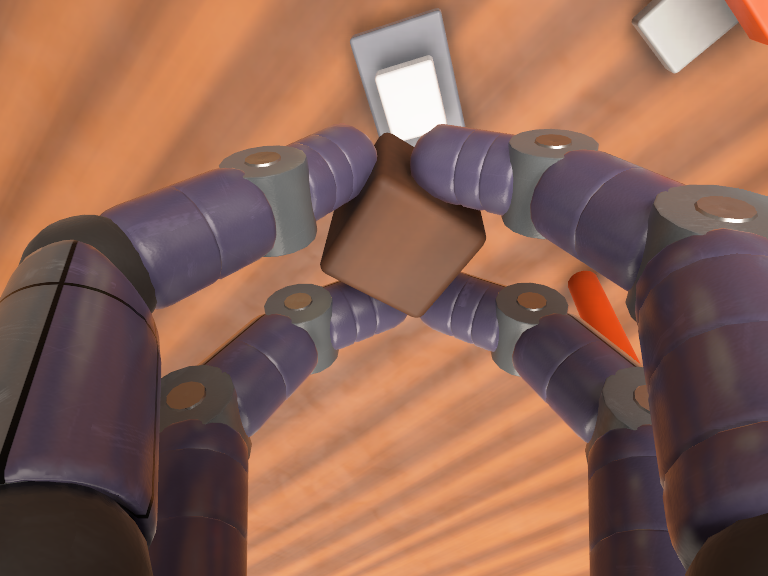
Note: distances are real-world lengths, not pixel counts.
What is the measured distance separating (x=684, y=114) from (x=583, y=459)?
1.003 feet

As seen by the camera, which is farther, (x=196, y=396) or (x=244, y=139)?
(x=244, y=139)

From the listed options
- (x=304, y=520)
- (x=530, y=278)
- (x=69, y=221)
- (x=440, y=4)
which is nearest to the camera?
(x=69, y=221)

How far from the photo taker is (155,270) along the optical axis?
92 millimetres

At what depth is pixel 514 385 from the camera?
410 mm

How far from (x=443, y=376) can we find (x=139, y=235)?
1.118ft

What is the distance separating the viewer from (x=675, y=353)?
6.3cm

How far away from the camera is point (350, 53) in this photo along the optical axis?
27.4cm

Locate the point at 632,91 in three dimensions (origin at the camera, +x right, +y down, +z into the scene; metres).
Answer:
(0.135, -0.106, 0.277)

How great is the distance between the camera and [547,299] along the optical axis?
0.457 ft

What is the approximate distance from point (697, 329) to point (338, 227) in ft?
0.307

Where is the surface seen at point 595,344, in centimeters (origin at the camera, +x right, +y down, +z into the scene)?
(5.1, 1.4, 12.3)

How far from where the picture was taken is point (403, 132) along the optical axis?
271mm

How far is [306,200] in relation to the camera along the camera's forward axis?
0.115 m

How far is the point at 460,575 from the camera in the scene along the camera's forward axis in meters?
0.592

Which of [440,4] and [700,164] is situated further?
[700,164]

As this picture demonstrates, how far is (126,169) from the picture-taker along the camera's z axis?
1.054 feet

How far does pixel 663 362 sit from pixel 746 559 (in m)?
0.027

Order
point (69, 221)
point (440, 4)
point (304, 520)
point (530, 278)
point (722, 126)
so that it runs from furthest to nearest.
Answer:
1. point (304, 520)
2. point (530, 278)
3. point (722, 126)
4. point (440, 4)
5. point (69, 221)

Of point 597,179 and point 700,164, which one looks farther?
point 700,164

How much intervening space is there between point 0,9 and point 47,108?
5.2cm

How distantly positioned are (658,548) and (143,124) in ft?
1.055

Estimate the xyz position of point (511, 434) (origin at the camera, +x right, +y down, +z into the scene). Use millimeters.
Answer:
(111, 127, 445)
